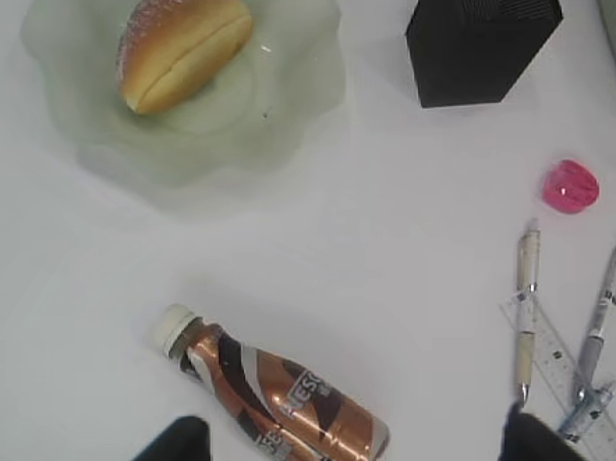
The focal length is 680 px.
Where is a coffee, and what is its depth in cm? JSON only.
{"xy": [282, 411], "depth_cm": 41.7}
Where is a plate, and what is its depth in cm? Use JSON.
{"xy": [78, 112], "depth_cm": 46.7}
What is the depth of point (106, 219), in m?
0.487
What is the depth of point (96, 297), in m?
0.471
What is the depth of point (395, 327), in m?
0.502
